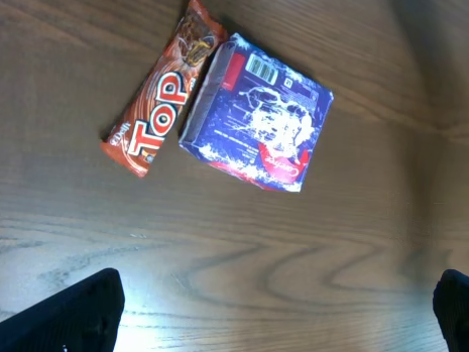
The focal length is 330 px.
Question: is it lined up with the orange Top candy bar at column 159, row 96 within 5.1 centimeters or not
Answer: no

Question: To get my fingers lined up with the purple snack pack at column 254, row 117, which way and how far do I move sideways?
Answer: left 2.2 centimeters

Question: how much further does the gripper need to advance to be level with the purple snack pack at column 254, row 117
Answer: approximately 23.6 centimeters

